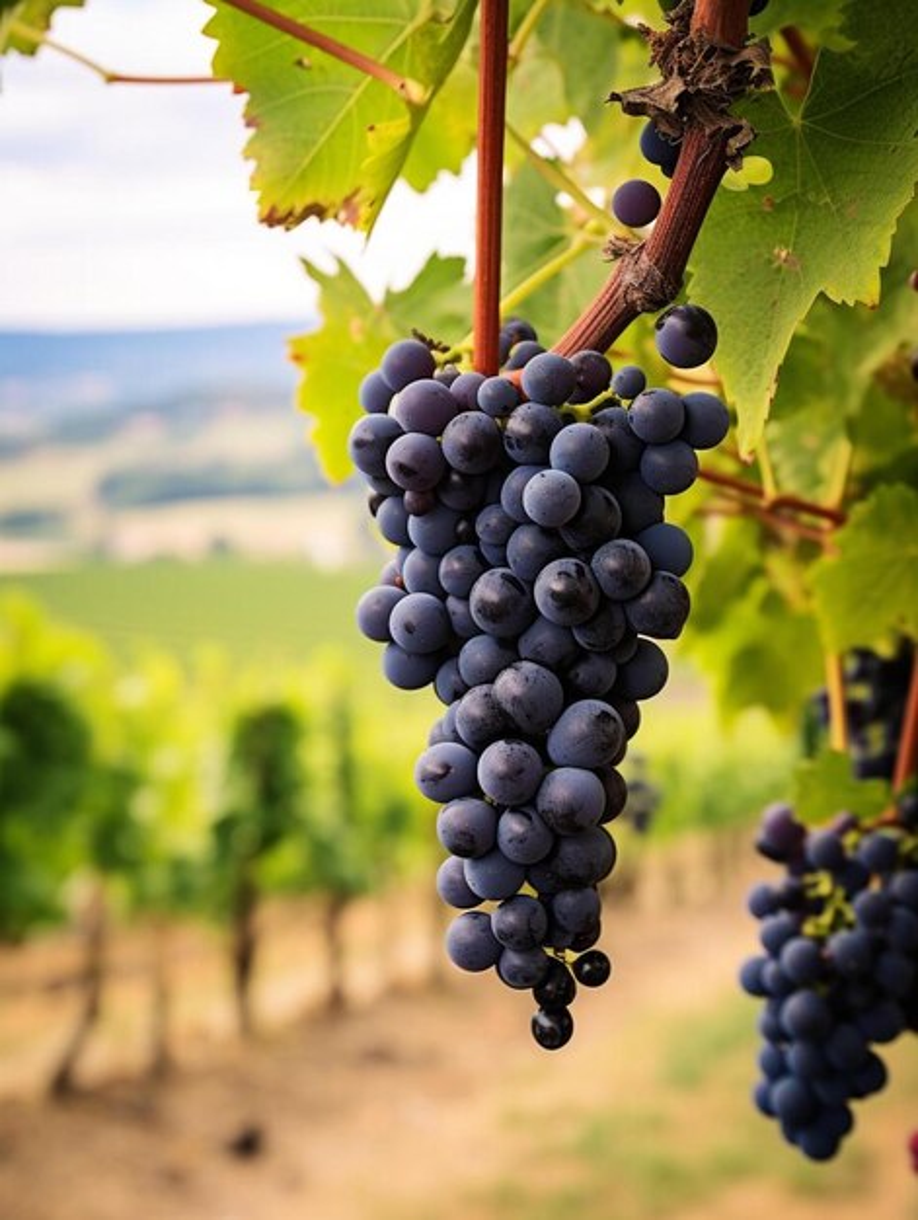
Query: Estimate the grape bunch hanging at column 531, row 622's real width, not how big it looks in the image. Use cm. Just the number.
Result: 7.6
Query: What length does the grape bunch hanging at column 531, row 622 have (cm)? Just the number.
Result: 16.8
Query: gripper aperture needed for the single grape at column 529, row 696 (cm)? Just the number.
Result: 1.7
